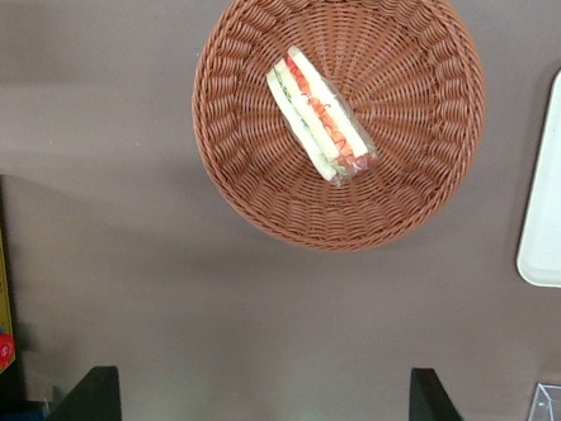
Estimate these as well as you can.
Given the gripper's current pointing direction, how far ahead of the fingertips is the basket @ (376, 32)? 37.6 cm
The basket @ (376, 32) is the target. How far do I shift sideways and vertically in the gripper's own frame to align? right by 8.7 cm, then up by 18.3 cm
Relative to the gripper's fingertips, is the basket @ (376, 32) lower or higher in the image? higher
